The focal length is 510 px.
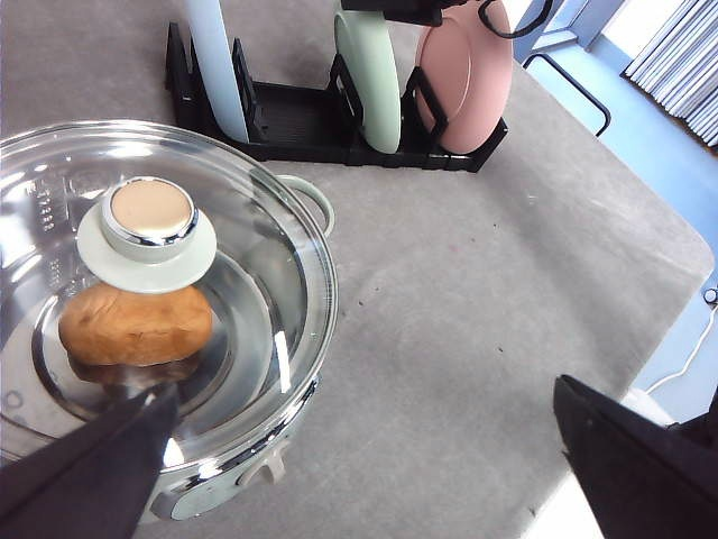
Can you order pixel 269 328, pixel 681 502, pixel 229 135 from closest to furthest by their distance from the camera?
pixel 681 502
pixel 269 328
pixel 229 135

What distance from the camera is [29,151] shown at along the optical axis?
0.324m

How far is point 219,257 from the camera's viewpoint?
437 mm

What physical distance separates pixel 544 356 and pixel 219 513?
0.376 metres

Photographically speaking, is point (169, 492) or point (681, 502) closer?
point (681, 502)

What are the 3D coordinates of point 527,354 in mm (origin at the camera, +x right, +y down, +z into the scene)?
(173, 96, 571)

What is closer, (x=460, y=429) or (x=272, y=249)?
(x=272, y=249)

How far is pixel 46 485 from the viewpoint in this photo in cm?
8.1

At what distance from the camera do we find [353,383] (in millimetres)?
473

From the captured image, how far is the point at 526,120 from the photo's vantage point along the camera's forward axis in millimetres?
869

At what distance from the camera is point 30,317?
35.9cm

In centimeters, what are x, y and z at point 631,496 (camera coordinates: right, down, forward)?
(4.5, 4.0, 8.9)

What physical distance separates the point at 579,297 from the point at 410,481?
1.156 feet

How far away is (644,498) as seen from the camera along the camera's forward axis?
8.6cm

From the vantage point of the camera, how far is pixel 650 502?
0.084 meters

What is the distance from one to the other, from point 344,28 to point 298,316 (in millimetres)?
335

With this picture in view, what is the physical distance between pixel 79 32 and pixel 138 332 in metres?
0.453

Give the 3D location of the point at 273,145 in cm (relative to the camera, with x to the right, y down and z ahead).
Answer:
(-11.2, -13.8, 57.2)

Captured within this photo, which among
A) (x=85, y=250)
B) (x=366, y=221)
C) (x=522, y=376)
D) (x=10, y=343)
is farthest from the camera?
(x=366, y=221)

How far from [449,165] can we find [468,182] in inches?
1.44

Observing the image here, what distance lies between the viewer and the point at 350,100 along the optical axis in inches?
23.95

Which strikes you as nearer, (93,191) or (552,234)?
(93,191)

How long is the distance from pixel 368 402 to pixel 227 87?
316 millimetres
